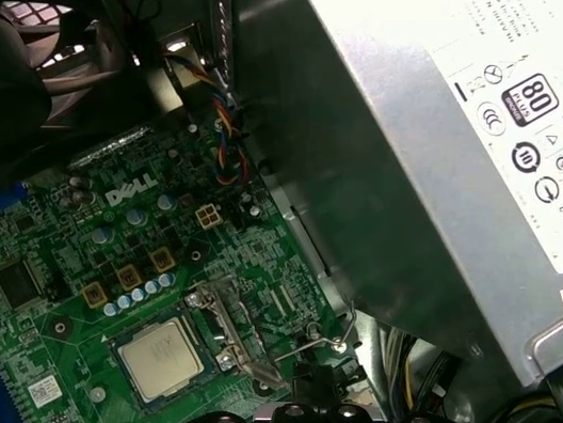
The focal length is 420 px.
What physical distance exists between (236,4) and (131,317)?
0.510 ft

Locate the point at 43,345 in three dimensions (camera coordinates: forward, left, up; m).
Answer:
(0.209, 0.118, -0.066)

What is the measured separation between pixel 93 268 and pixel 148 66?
12.2 centimetres

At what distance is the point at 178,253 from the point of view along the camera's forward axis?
22.0cm

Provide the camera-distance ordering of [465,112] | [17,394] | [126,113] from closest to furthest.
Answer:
[465,112] → [126,113] → [17,394]

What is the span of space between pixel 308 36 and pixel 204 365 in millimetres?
170

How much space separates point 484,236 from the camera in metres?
0.087

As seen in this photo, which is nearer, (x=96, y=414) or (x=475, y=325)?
(x=475, y=325)

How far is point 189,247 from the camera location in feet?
0.725

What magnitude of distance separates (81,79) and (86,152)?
0.258 ft

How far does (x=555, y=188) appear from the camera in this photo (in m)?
0.090

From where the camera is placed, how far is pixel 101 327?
21.3 centimetres

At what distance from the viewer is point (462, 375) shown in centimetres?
23.6

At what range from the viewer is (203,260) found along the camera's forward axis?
22.1cm

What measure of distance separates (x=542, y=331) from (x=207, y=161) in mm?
177

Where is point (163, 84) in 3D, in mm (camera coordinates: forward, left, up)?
(199, 55, 59)

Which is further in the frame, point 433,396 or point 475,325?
point 433,396

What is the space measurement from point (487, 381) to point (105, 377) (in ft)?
0.685

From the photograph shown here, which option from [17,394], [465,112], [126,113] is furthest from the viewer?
[17,394]

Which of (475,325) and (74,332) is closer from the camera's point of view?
(475,325)

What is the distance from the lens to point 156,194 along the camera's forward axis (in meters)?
0.222

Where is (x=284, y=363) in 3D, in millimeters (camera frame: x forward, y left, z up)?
(219, -1, -79)

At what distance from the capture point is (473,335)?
0.095 metres
